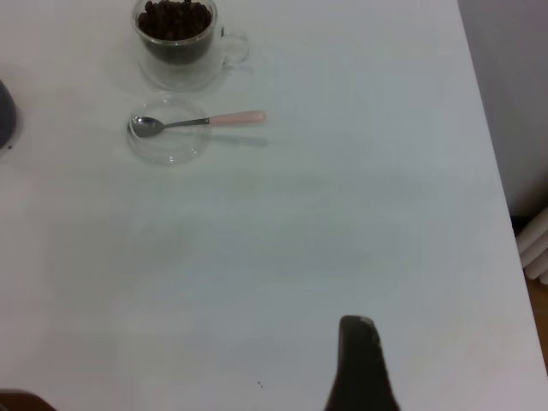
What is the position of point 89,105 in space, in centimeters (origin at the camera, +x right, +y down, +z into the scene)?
(-19.0, -11.1, 55.6)

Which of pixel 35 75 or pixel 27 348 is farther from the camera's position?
pixel 35 75

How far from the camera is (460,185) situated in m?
0.53

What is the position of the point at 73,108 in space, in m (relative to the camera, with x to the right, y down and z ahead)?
(-0.206, -0.108, 0.553)

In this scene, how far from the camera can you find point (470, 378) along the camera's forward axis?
0.44 m

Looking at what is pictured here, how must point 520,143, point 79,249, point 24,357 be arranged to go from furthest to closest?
point 520,143 → point 79,249 → point 24,357

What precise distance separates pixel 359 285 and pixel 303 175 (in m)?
0.13

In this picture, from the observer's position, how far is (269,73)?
0.59 meters

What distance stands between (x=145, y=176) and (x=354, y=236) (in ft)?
0.70

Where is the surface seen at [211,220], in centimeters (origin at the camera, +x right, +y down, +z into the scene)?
(-5.5, 1.0, 50.2)

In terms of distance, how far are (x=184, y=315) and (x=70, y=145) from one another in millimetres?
217

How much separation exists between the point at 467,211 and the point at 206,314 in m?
0.27

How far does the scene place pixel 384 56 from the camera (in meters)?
0.61

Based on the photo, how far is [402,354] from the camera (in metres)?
0.45

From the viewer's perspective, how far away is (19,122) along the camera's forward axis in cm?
54.2

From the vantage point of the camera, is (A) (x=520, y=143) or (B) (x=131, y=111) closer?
(B) (x=131, y=111)

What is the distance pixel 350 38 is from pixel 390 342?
14.11 inches

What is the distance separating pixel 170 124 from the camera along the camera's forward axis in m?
0.55

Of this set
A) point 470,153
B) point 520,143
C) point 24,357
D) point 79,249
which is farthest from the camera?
point 520,143

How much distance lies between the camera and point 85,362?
43.5 cm

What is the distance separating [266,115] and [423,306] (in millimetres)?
254

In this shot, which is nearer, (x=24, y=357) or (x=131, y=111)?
(x=24, y=357)

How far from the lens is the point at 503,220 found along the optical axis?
20.34 inches
